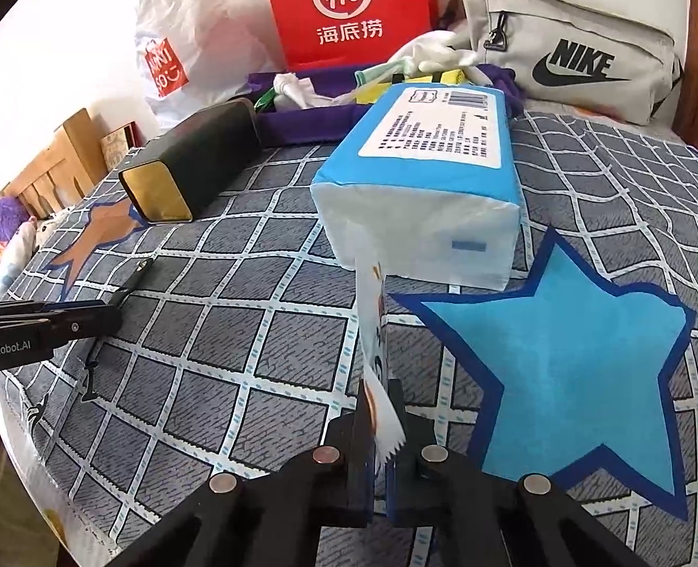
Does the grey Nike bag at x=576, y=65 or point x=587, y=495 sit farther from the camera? The grey Nike bag at x=576, y=65.
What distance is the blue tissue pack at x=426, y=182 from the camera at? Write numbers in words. Twelve centimetres.
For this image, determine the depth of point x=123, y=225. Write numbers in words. Twenty-eight centimetres.
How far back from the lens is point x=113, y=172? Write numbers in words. Forty-two centimetres.
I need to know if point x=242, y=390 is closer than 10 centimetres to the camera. No.
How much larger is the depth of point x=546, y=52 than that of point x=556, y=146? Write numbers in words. Five centimetres.
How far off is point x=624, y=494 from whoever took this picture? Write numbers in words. Seven centimetres.
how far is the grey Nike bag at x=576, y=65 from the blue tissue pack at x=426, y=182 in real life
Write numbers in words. Thirty-nine centimetres.
